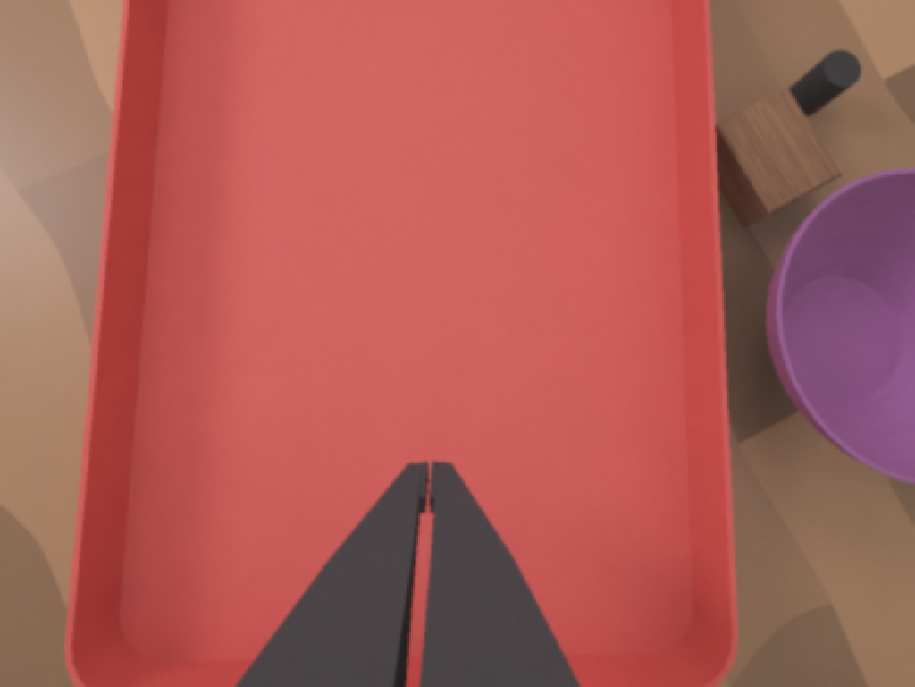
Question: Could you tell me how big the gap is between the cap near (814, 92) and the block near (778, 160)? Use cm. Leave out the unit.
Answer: 1.4

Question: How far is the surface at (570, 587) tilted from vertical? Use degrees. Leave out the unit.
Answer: 90

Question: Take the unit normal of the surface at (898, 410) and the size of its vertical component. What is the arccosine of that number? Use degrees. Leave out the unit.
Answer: 47

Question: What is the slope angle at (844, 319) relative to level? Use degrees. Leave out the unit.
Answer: 0

